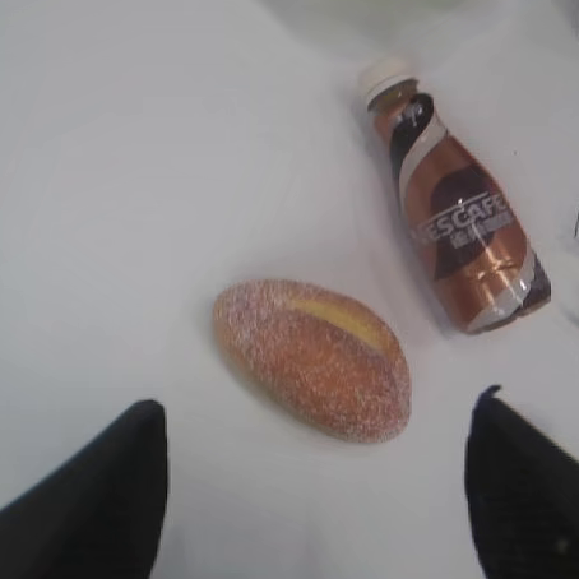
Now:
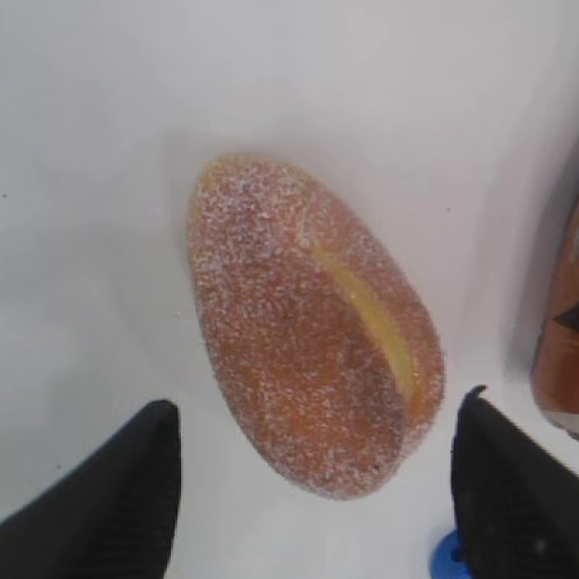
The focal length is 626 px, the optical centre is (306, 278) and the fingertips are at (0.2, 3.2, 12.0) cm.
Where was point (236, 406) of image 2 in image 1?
[296, 396]
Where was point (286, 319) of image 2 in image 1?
[292, 336]
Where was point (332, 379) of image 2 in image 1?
[332, 351]
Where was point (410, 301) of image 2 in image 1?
[344, 298]
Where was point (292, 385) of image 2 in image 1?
[315, 364]
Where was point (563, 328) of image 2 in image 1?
[441, 281]
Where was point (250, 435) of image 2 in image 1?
[314, 411]
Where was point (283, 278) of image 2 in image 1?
[279, 320]
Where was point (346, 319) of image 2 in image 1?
[320, 321]
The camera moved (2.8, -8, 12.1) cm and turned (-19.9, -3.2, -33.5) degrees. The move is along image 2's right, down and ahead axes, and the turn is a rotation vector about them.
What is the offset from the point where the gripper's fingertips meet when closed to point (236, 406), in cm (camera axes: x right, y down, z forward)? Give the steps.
In image 1: (296, 396)
Lens distortion: small
Corrected for the turn = (296, 396) rotated by (19.9, 3.2, 33.5) degrees = (328, 173)
Disparity in y = 173 − 406 = -233 px
Pixels from centre = 173 − 278 = -105 px
Depth = (focal length × move down − pixels from centre × move ahead) ÷ disparity = (626 × (-8) − (-105) × 12.1) ÷ (-233) = (-5008 − (-1270.5)) ÷ (-233) = -3737.5 ÷ (-233) = 16.0 cm
Right of the camera = (x − centre x) × depth ÷ focal length = (236 − 306) × 16.0 ÷ 626 = -1.8 cm
Down from the camera = (y − centre y) × depth ÷ focal length = (406 − 278) × 16.0 ÷ 626 = 3.3 cm
From the fingertips = (right, down, depth) − fingertips = (-1.8, 3.3, 16.0) − (0.2, 3.2, 12.0) = (-2.0, 0.1, 4.0) cm
Is that point where the fingertips would close? no
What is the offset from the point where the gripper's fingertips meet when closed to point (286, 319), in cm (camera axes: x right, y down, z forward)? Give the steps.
In image 1: (292, 336)
Lens distortion: small
Corrected for the turn = (292, 336) rotated by (19.9, 3.2, 33.5) degrees = (359, 120)
Disparity in y = 120 − 319 = -199 px
Pixels from centre = 120 − 278 = -158 px
Depth = (focal length × move down − pixels from centre × move ahead) ÷ disparity = (626 × (-8) − (-158) × 12.1) ÷ (-199) = (-5008 − (-1911.8)) ÷ (-199) = -3096.2 ÷ (-199) = 15.6 cm
Right of the camera = (x − centre x) × depth ÷ focal length = (286 − 306) × 15.6 ÷ 626 = -0.5 cm
Down from the camera = (y − centre y) × depth ÷ focal length = (319 − 278) × 15.6 ÷ 626 = 1.0 cm
From the fingertips = (right, down, depth) − fingertips = (-0.5, 1.0, 15.6) − (0.2, 3.2, 12.0) = (-0.7, -2.2, 3.6) cm
Is that point where the fingertips would close? no
